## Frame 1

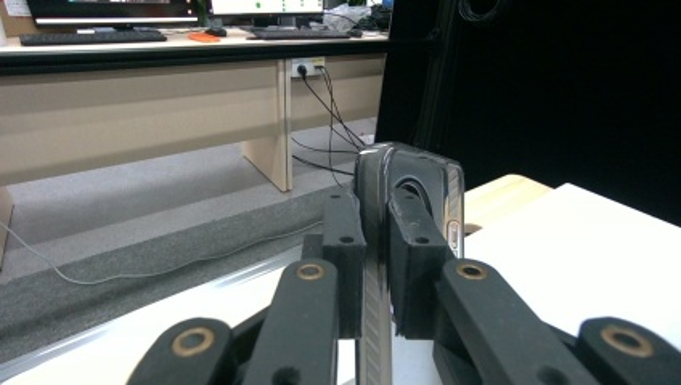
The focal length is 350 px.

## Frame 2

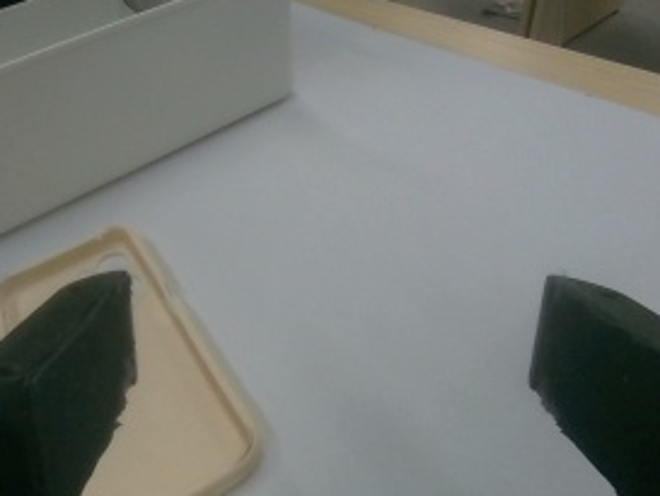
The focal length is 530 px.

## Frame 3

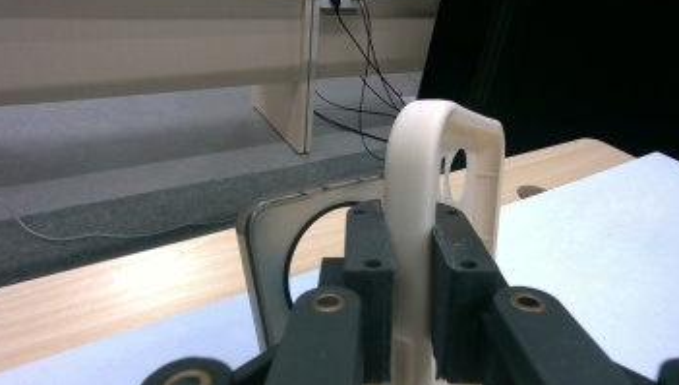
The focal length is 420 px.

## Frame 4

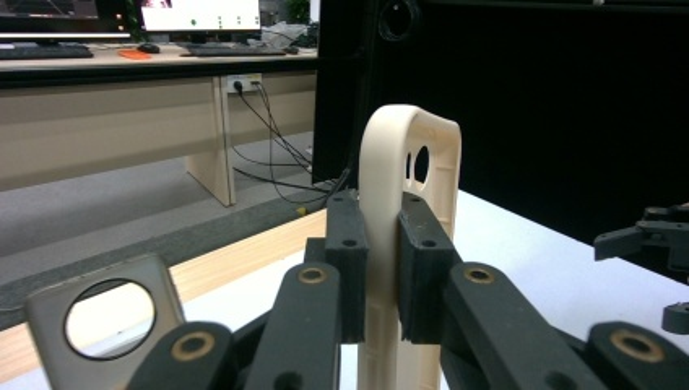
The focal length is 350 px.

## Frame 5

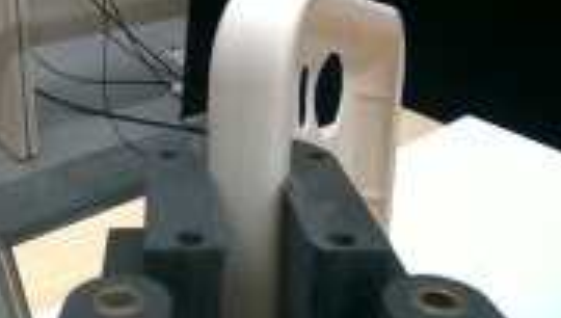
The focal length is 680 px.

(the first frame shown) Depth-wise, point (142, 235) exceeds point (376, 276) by 1.4 m.
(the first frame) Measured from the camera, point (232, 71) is 1.4 m away.
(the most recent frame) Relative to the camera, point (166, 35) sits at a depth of 2.0 m.
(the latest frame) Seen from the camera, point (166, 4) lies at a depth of 1.9 m.
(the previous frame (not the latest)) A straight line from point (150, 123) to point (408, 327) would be 1.6 m long.
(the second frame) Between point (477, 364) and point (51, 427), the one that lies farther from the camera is point (477, 364).
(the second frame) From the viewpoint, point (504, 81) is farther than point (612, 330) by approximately 0.3 m.
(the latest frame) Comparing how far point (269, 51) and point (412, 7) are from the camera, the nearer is point (269, 51).
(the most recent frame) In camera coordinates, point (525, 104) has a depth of 1.3 m.
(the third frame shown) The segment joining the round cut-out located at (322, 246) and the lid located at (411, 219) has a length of 0.3 m.
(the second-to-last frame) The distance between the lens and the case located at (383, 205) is 0.1 m.
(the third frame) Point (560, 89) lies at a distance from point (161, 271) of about 1.3 m.
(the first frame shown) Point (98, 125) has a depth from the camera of 1.3 m.
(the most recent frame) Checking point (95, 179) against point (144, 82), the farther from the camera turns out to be point (144, 82).
